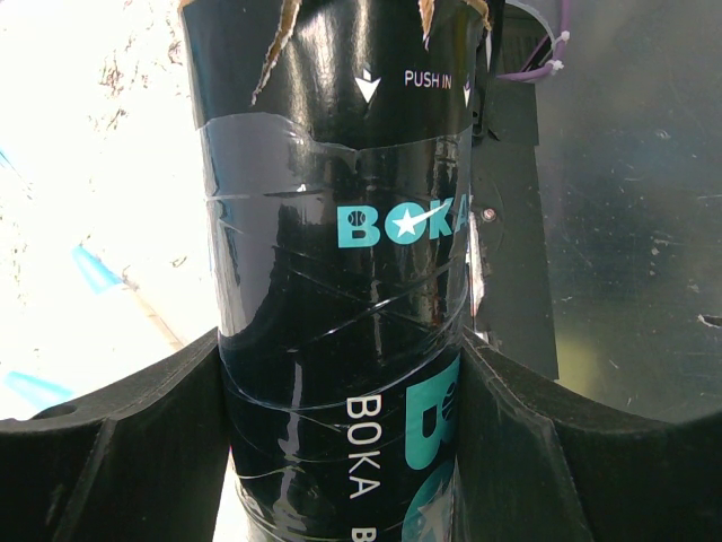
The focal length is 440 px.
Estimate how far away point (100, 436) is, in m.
0.064
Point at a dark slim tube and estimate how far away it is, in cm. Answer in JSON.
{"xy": [336, 174], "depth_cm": 7.7}
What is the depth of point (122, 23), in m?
0.379
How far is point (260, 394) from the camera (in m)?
0.095
